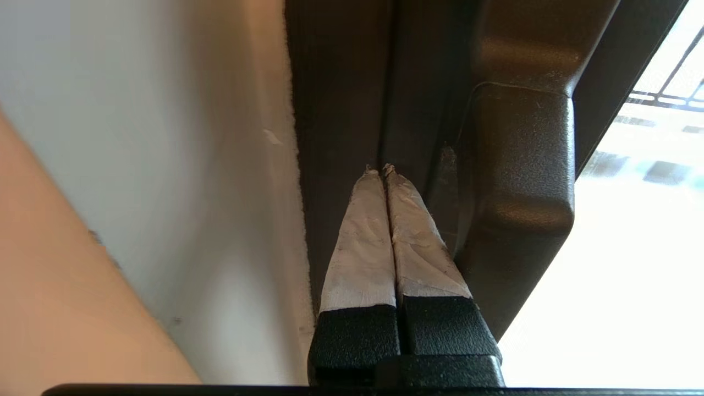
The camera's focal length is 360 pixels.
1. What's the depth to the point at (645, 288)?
127.9 cm
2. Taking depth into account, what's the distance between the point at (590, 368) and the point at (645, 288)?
41.6 cm
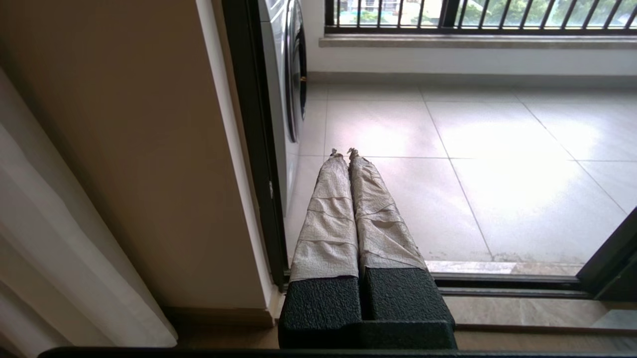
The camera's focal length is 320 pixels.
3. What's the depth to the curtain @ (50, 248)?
46.1 cm
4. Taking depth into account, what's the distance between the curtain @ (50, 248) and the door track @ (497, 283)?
110.8 cm
